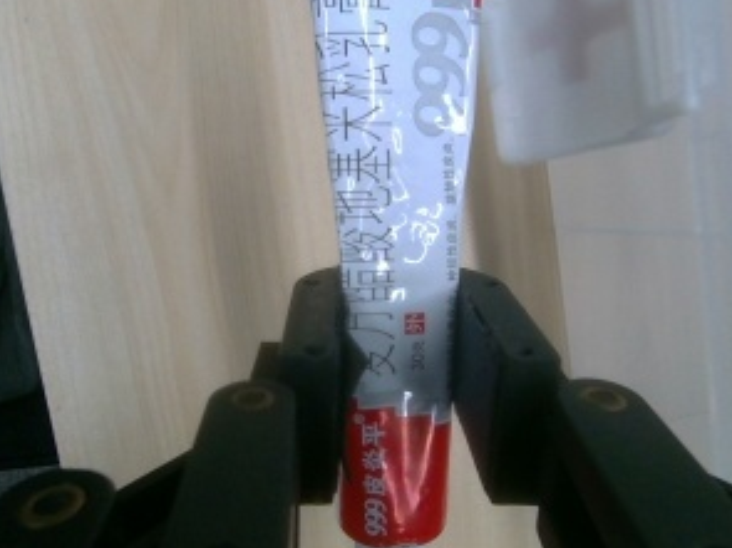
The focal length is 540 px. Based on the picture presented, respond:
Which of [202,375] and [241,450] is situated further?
[202,375]

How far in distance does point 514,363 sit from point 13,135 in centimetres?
20.9

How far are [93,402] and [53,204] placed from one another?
0.080 meters

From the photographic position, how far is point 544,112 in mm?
161

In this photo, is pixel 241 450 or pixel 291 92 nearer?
pixel 241 450

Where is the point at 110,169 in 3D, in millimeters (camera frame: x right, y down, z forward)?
(-99, -40, 204)

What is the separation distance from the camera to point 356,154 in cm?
7.8

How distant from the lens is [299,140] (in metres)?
0.212

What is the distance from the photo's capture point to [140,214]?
0.679 ft

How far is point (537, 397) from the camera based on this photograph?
2.86 inches

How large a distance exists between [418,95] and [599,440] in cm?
5.0

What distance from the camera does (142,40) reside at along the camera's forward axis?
0.659ft

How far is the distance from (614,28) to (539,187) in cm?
9.0

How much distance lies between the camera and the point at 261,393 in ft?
0.227

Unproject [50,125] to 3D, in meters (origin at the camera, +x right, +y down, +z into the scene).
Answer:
(-0.120, -0.057, 0.199)

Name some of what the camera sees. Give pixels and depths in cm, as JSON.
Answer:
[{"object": "squeeze tube", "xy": [403, 226], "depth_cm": 8.0}]

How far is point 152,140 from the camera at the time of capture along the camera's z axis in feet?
0.672

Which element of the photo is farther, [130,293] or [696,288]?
[696,288]
